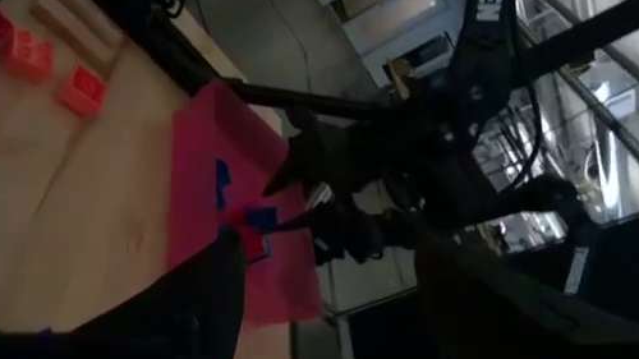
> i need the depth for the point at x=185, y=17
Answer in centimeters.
62 centimeters
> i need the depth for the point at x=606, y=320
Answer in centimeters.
6 centimeters
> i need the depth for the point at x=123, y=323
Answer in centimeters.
6 centimeters
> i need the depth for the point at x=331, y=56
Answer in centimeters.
461 centimeters
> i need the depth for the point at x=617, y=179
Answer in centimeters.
386 centimeters
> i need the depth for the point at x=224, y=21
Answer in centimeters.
291 centimeters
